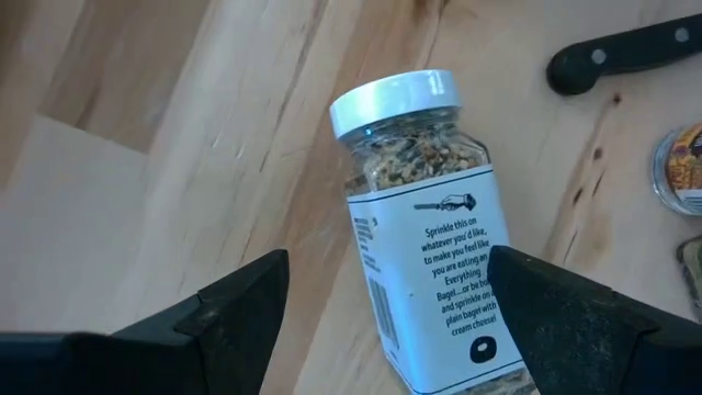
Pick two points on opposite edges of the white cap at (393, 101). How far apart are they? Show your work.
Real span ≈ 1.1 cm
Endpoints: (387, 78), (397, 114)
Apparent span = sqrt((397 - 387)^2 + (114 - 78)^2) = 37 px
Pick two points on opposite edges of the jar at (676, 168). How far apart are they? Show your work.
Real span ≈ 3.5 cm
Endpoints: (676, 130), (676, 211)
Apparent span = 211 - 130 = 81 px
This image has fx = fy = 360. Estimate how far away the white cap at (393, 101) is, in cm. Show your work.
Distance = focal length * real span / apparent span = 360 * 1.1 / 37 = 10.7 cm
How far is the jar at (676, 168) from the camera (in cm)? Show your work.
Distance = focal length * real span / apparent span = 360 * 3.5 / 81 = 15.6 cm
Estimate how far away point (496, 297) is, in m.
0.10
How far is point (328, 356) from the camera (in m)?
0.14
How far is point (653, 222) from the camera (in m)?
0.15
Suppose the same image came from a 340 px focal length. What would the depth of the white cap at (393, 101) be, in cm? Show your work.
Distance = focal length * real span / apparent span = 340 * 1.1 / 37 = 10.1 cm
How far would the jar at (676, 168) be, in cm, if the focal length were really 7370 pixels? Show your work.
Distance = focal length * real span / apparent span = 7370 * 3.5 / 81 = 318.5 cm
